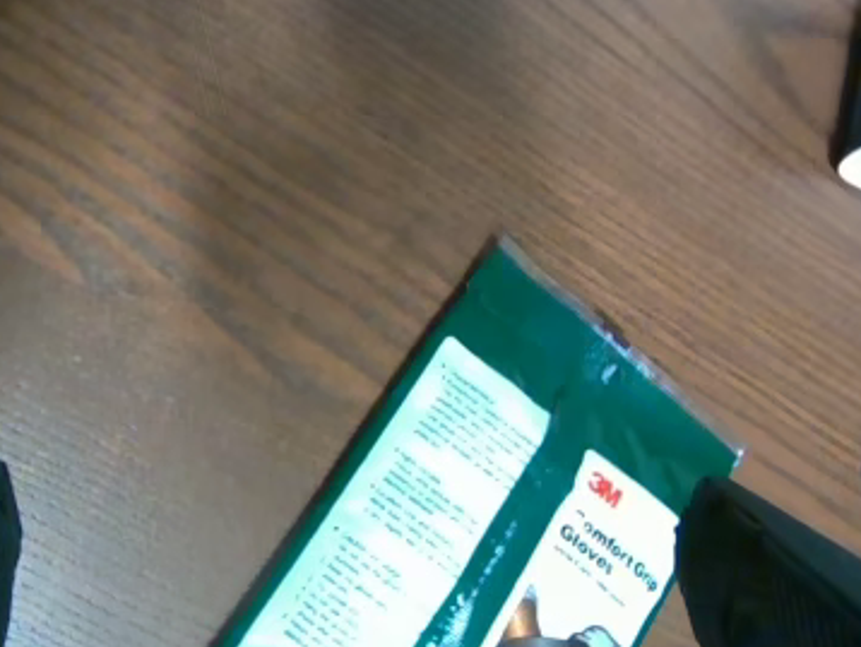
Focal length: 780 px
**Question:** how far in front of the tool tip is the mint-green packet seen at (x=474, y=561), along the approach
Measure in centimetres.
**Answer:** 12.5 cm

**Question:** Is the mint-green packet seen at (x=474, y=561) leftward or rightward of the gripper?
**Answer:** Right

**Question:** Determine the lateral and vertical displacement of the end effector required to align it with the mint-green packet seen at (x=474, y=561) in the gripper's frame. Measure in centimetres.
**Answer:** 4.2 cm right; 14.9 cm down

